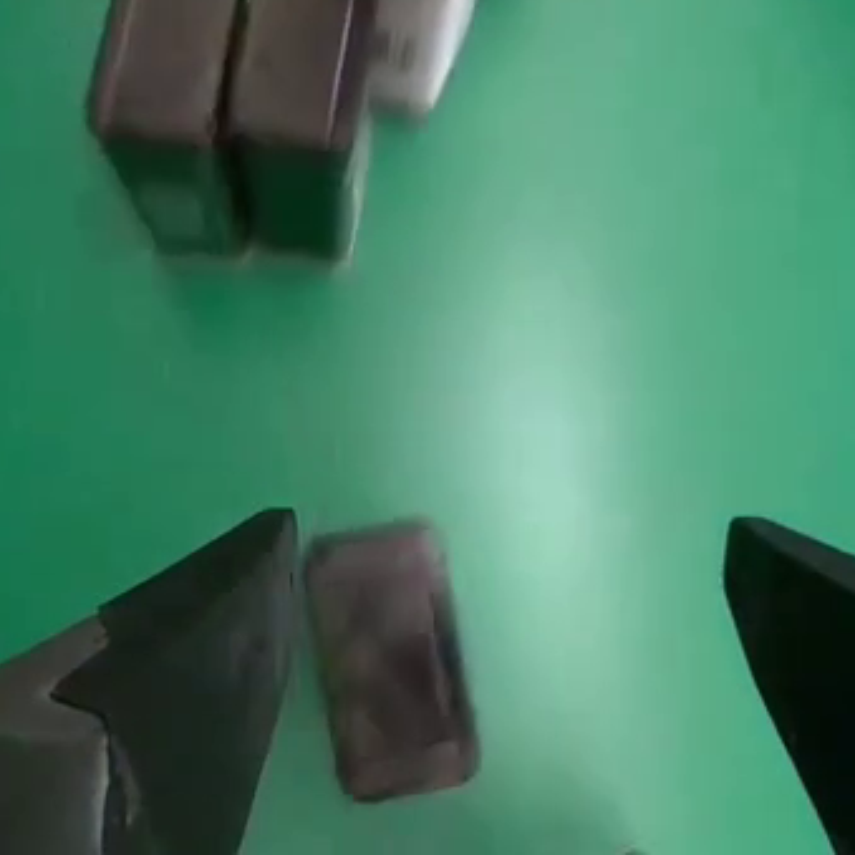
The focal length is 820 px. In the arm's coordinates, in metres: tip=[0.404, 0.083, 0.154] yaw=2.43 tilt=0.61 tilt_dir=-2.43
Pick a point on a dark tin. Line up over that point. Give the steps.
Dark tin: pixel (387, 659)
Spot straight below the gripper: (460, 570)
Gap right in the picture ≈ -0.016 m
Gap up in the picture ≈ -0.019 m
Picture right, in the arm's axes = (cos(yaw), sin(yaw)) = (cos(2.43), sin(2.43)) = (-0.757, 0.653)
Picture up, in the arm's axes = (-sin(yaw), cos(yaw)) = (-0.653, -0.757)
Move = gap right × picture right + gap up × picture up = -0.016 × (-0.757, 0.653) + (-0.019) × (-0.653, -0.757) = (0.025, 0.004) m
Target = tip + move = (0.404, 0.083) + (0.025, 0.004) = (0.429, 0.087) m
Length of the move = √(0.025² + 0.004²) = 0.025 m
Lined up before moving (within 0.02 m)? 0.025 ≥ 0.02, so no
